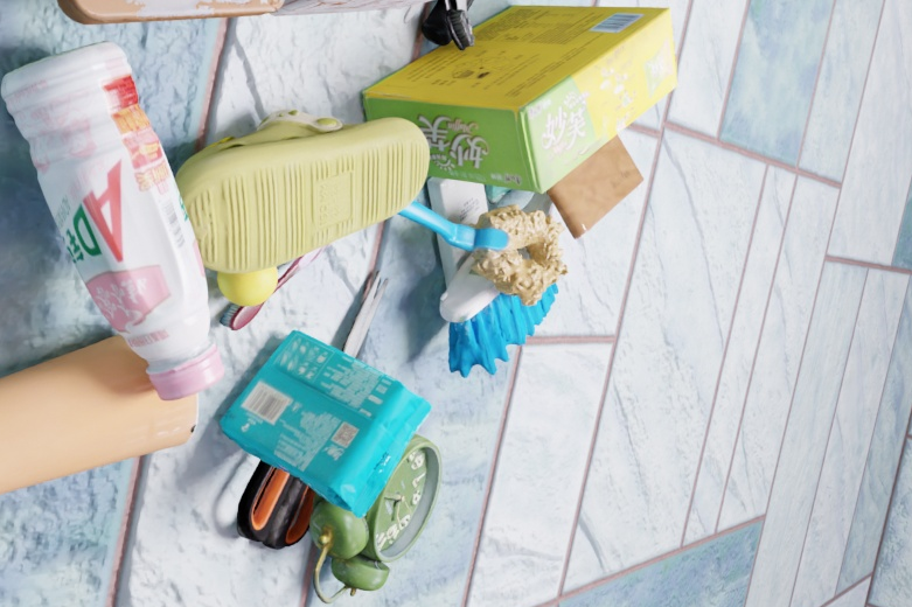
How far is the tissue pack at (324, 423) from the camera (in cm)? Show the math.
Edge pixels: (255, 374), (399, 462)
Actual span across the view ≈ 11.8 cm
Span in pixels = √((399 - 255)² + (462 - 374)²) = 169 px
Focal length ≈ 1070 px
Distance from the camera = focal length · actual span / span in pixels = 1070 · 11.8 / 169 = 74.7 cm
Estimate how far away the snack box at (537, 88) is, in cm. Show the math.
Edge pixels: (430, 155), (670, 18)
Actual span across the view ≈ 21.6 cm
Span in pixels = √((670 - 430)² + (155 - 18)²) = 276 px
Distance from the camera = focal length · actual span / span in pixels = 1070 · 21.6 / 276 = 83.7 cm
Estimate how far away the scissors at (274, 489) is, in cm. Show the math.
Edge pixels: (370, 278), (283, 548)
Actual span across the view ≈ 22.3 cm
Span in pixels = √((370 - 283)² + (548 - 278)²) = 284 px
Distance from the camera = focal length · actual span / span in pixels = 1070 · 22.3 / 284 = 84.0 cm
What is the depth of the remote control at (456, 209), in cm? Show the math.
Edge pixels: (434, 177), (451, 281)
Actual span across the view ≈ 9.1 cm
Span in pixels = √((451 - 434)² + (281 - 177)²) = 105 px
Distance from the camera = focal length · actual span / span in pixels = 1070 · 9.1 / 105 = 92.7 cm
